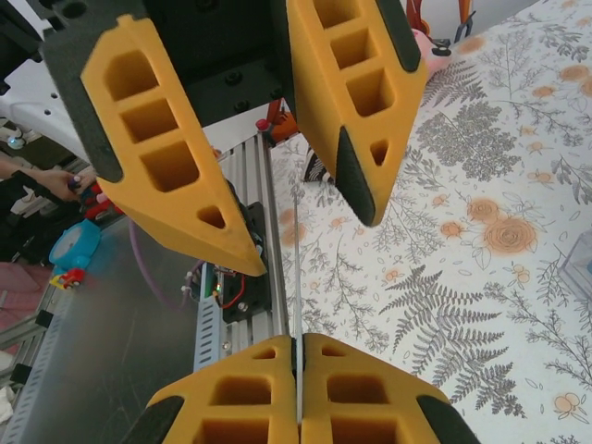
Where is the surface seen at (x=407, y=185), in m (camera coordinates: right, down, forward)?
(0.141, -0.046, 0.466)

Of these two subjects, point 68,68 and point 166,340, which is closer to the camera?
point 68,68

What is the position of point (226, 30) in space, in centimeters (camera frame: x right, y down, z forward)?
(-2.3, -6.3, 11.9)

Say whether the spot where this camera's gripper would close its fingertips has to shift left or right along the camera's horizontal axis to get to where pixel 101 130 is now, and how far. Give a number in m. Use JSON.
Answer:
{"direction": "left", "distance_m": 0.045}

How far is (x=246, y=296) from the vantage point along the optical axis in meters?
0.476

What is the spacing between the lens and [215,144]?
75.9 cm

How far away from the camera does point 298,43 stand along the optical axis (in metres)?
0.101

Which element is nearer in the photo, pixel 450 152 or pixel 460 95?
pixel 450 152

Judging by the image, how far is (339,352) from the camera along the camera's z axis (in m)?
0.080

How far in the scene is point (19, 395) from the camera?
2.024 feet

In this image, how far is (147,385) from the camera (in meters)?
0.482

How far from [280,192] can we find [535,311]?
0.385 meters

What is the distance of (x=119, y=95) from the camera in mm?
87

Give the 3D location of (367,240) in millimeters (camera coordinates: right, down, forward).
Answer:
(86, 23, 446)

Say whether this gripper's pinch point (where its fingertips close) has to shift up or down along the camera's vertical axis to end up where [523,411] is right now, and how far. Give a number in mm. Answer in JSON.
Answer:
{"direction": "down", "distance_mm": 110}

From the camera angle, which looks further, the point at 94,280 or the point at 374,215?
the point at 94,280

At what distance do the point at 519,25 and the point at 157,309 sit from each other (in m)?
0.702

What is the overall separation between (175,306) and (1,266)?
21.21 inches

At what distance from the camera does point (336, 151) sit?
10.1 centimetres

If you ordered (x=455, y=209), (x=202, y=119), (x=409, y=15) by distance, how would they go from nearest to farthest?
(x=202, y=119), (x=455, y=209), (x=409, y=15)

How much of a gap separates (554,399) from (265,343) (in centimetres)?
29.0

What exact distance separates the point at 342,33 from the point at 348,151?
1.14 inches

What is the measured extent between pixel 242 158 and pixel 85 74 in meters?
0.647

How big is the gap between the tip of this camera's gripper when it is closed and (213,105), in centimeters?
9.7

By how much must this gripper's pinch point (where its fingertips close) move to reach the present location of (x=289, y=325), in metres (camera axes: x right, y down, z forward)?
(-0.009, 0.087, 0.333)

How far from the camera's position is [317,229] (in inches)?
19.61

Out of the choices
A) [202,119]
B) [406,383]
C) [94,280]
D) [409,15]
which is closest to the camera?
[406,383]
